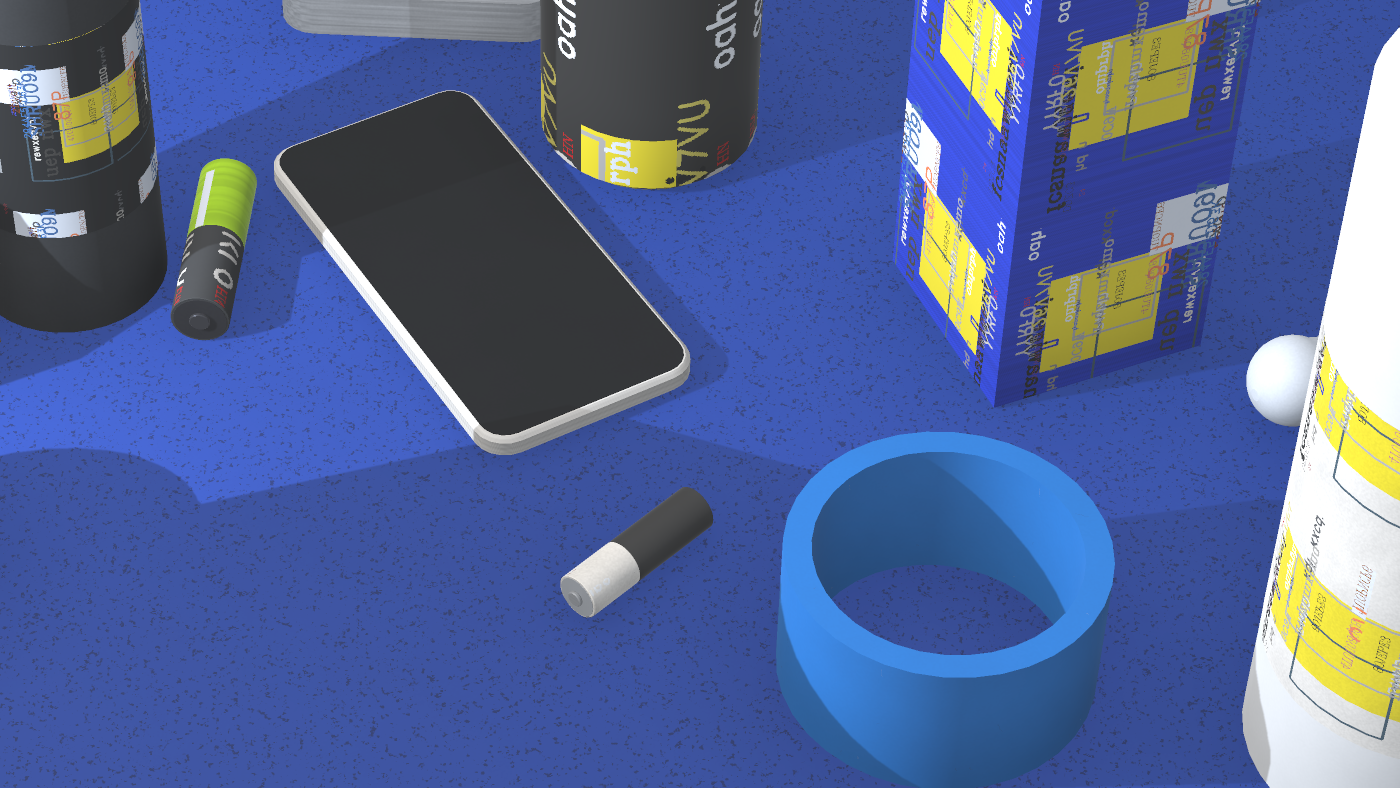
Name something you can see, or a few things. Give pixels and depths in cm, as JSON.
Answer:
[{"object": "phone", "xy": [481, 272], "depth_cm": 112.8}]

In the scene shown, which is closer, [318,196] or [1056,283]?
[1056,283]

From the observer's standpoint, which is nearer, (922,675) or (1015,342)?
(922,675)

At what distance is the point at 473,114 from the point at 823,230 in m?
0.123

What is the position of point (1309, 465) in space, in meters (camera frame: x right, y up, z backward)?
(0.157, -0.018, -0.927)

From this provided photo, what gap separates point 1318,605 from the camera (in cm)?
94.3

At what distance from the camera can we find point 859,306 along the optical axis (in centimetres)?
113.4

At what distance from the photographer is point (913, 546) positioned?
41.38 inches

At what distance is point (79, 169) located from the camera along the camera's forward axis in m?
1.072

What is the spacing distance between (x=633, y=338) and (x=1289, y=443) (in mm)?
203

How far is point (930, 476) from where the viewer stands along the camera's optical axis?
1.031m

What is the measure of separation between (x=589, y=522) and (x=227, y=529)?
10.7 centimetres

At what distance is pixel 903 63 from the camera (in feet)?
3.996

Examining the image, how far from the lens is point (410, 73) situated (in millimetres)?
1208

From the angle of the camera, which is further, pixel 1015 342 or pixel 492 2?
pixel 492 2

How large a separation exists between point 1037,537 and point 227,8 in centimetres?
36.9

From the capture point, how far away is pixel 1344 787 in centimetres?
97.6

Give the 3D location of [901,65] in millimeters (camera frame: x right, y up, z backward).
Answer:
(68, 111, -1217)
